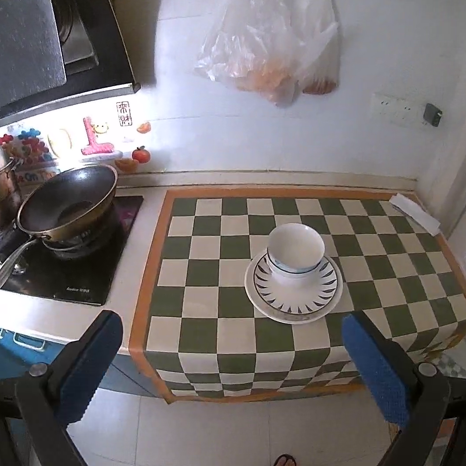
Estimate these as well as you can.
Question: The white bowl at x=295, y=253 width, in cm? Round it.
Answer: 11 cm

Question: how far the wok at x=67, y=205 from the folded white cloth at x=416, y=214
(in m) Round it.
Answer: 1.08 m

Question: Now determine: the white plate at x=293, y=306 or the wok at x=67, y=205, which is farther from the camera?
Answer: the wok

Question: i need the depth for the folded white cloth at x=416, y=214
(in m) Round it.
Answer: 0.73 m

